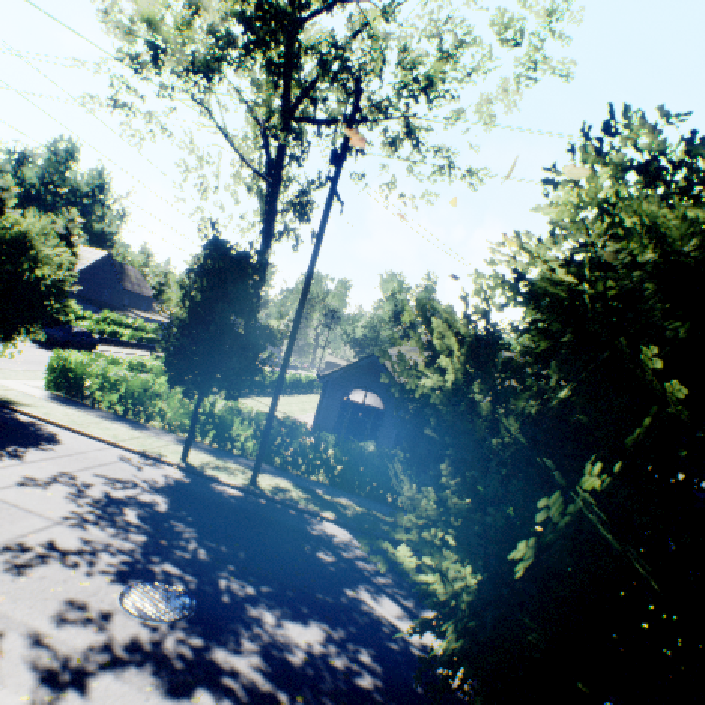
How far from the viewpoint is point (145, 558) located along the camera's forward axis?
815 centimetres

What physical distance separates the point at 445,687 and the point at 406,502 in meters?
1.48

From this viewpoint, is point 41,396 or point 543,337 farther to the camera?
point 41,396

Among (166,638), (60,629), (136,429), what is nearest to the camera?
(60,629)

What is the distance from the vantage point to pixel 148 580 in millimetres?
7480

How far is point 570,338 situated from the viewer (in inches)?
129

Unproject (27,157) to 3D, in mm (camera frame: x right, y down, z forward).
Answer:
(-52887, -31582, 76395)

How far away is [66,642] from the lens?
18.4 ft

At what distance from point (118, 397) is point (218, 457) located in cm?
580

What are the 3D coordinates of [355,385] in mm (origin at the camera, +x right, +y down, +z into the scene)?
(106, 1842, 25738)

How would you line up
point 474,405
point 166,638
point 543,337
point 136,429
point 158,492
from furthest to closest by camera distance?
point 136,429 → point 158,492 → point 166,638 → point 543,337 → point 474,405

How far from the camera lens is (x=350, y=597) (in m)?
9.01

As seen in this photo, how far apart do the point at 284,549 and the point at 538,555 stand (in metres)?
7.98

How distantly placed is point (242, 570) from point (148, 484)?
442cm

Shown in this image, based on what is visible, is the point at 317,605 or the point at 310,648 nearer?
the point at 310,648

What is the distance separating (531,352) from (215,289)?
457 inches

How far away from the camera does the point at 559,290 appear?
3295 mm

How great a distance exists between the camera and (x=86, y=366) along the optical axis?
18.3 metres

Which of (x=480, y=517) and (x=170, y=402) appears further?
(x=170, y=402)

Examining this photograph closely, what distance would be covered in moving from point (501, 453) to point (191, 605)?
19.6 feet

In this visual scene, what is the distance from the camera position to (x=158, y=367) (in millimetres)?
25480

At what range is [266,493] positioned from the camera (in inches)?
533

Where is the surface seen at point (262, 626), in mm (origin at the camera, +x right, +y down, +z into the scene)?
(-1404, 4250, 7200)
